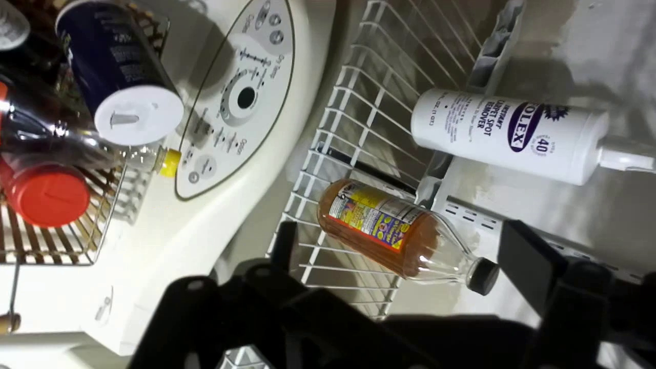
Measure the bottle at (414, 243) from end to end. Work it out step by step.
Physical span ~ 18.0 cm
Endpoints: (318, 202), (496, 278)
Span in pixels = sqrt((496 - 318)**2 + (278 - 202)**2) = 194 px
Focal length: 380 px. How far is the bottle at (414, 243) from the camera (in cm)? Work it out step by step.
Distance from the camera = focal length * physical span / span in pixels = 380 * 18.0 / 194 = 35.3 cm
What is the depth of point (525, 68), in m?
0.60
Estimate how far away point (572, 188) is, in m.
0.52
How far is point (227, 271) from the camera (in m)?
0.60
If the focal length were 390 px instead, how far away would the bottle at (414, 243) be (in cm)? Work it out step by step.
Distance from the camera = focal length * physical span / span in pixels = 390 * 18.0 / 194 = 36.2 cm
